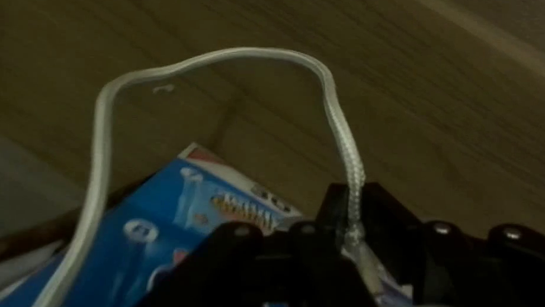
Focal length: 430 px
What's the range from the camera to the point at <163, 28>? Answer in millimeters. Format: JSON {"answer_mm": 321}
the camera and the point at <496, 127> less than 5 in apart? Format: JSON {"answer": false}
